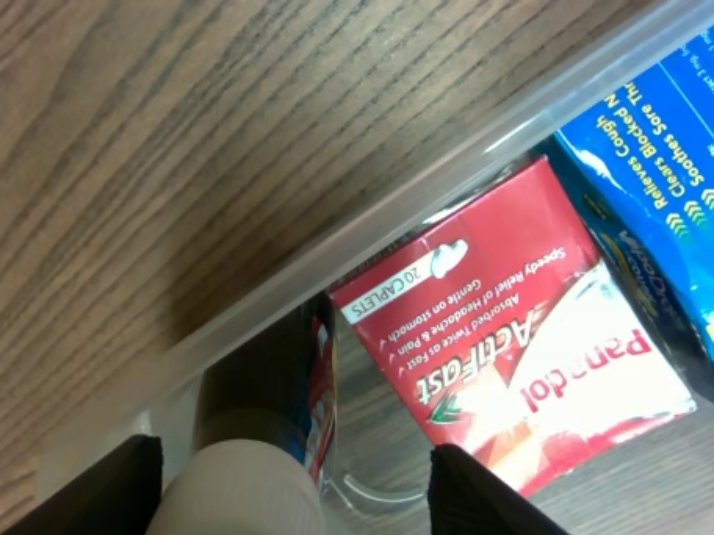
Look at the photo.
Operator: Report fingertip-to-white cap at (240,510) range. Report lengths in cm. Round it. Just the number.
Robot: 2
